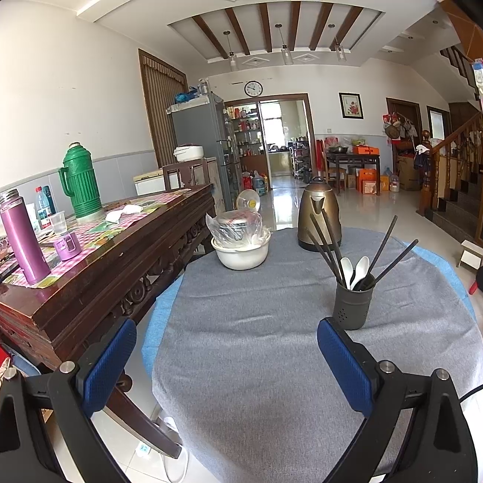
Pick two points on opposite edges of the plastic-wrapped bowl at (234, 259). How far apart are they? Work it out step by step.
Physical size ≈ 14.9 cm
Opposite edges: (217, 255), (267, 250)
Size in pixels = √((267 − 217)² + (255 − 250)²) = 50 px
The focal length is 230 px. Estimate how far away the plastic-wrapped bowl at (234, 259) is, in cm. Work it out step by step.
Distance from the camera = focal length × physical size / size in pixels = 230 × 14.9 / 50 = 68.5 cm
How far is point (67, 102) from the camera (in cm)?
109.0
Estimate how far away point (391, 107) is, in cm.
304.9
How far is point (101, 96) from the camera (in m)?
1.427
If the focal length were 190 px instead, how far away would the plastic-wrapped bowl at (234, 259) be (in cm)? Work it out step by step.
Distance from the camera = focal length × physical size / size in pixels = 190 × 14.9 / 50 = 56.6 cm
